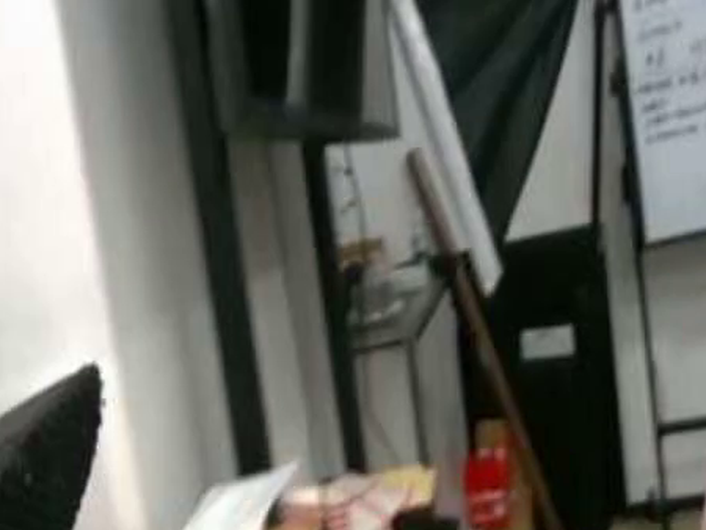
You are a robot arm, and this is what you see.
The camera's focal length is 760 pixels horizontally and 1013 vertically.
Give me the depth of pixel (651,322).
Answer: 247.3 cm
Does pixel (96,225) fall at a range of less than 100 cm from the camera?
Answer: yes
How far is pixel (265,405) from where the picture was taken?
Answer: 109.1 cm
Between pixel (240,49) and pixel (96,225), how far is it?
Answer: 21.3 cm
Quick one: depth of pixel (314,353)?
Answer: 134.7 cm
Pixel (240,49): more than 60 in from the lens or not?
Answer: no
